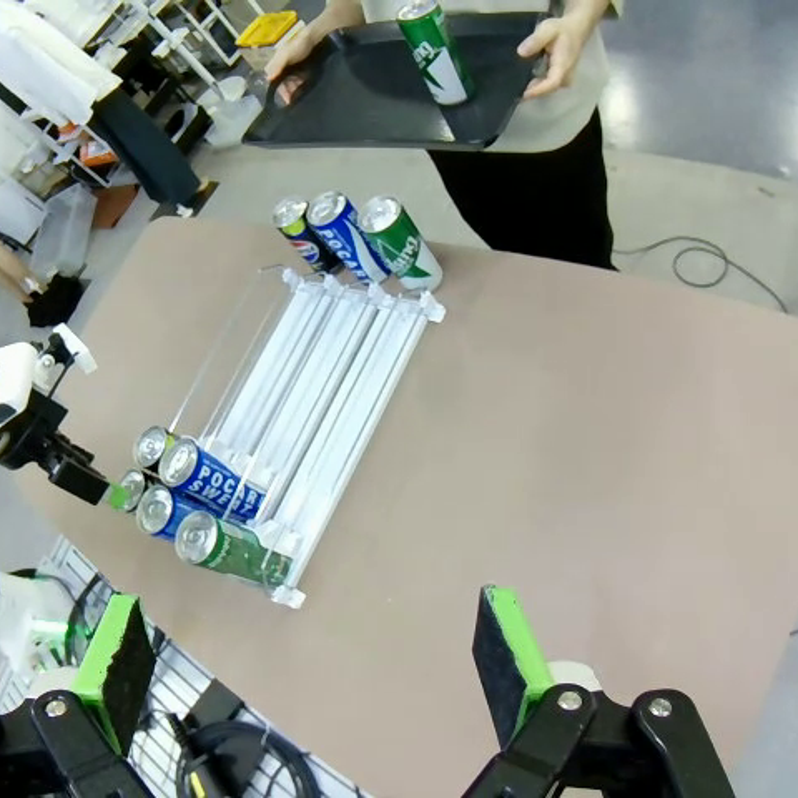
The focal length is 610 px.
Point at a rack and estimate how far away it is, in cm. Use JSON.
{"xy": [300, 408], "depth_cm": 73.7}
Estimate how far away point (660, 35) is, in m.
1.753
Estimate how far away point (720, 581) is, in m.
0.431
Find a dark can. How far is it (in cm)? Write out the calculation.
Pixel: (188, 469)
Edge pixels: (198, 501), (223, 464)
Size in pixels = √((223 - 198)² + (501 - 464)²) = 45 px
Actual size ≈ 4.8 cm
Depth = focal length × actual size / size in pixels = 610 × 4.8 / 45 = 65.1 cm
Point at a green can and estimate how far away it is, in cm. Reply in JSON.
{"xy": [448, 90], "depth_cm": 58.7}
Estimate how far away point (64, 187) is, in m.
3.612
